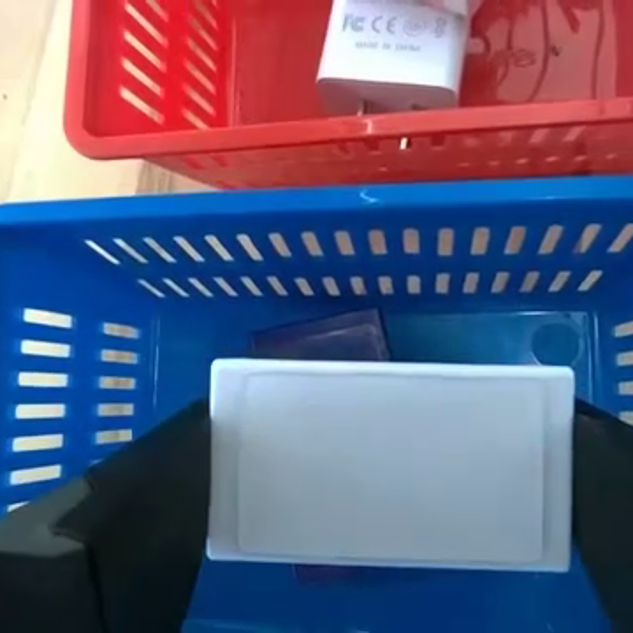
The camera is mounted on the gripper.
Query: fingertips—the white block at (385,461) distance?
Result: roughly 0.017 meters
